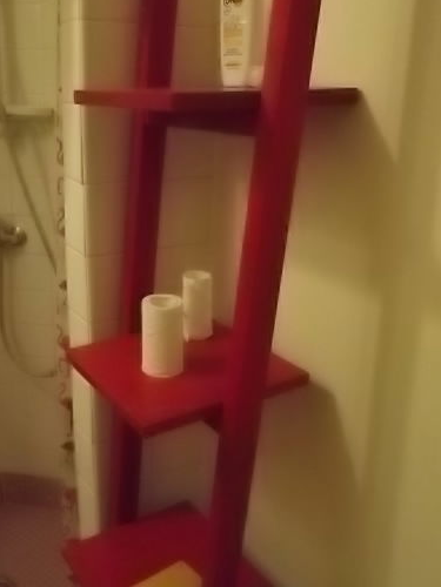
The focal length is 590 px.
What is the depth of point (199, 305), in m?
0.873
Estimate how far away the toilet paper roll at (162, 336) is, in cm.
78.1
